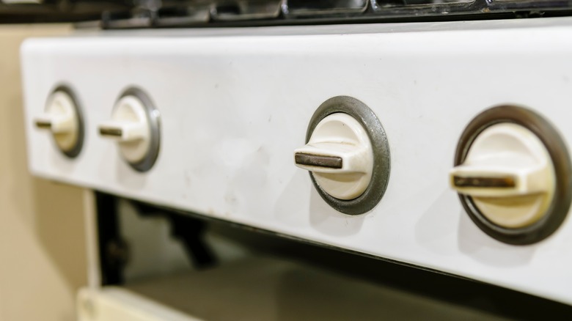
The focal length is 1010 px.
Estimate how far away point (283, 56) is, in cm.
54.5
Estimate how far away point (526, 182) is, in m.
0.426
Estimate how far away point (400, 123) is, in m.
0.491
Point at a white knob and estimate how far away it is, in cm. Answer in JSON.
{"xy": [507, 175], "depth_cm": 42.6}
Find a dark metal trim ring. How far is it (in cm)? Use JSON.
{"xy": [376, 146], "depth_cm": 50.0}
